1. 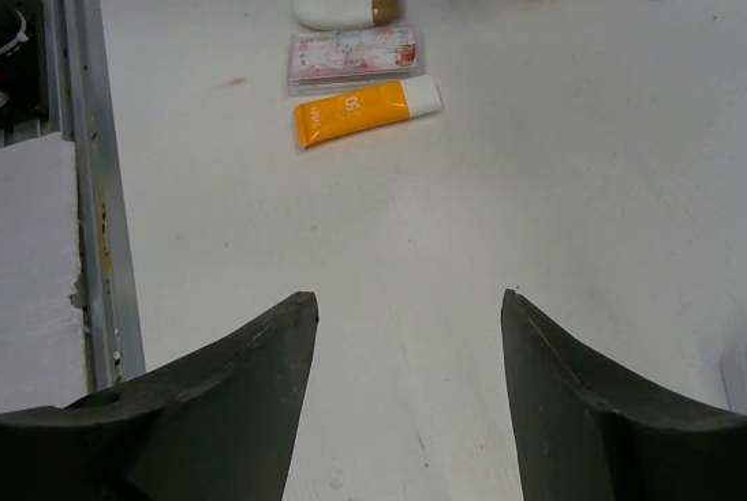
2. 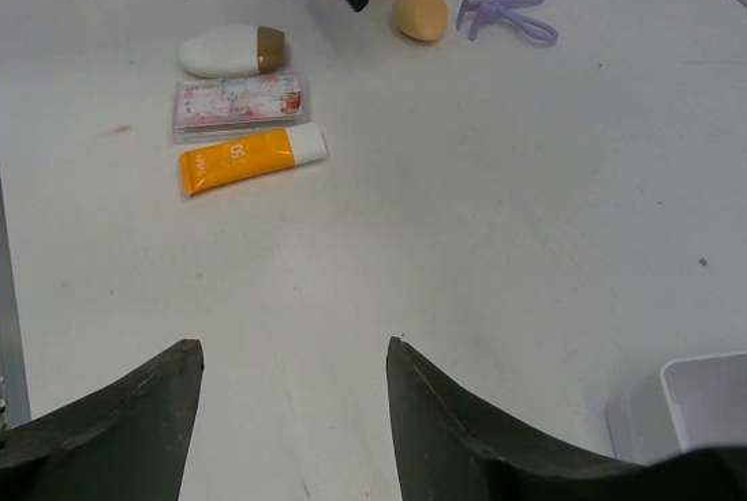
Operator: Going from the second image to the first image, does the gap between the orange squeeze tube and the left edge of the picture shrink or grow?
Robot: grow
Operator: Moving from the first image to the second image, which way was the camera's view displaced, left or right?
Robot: right
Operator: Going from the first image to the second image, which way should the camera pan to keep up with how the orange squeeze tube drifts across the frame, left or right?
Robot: left
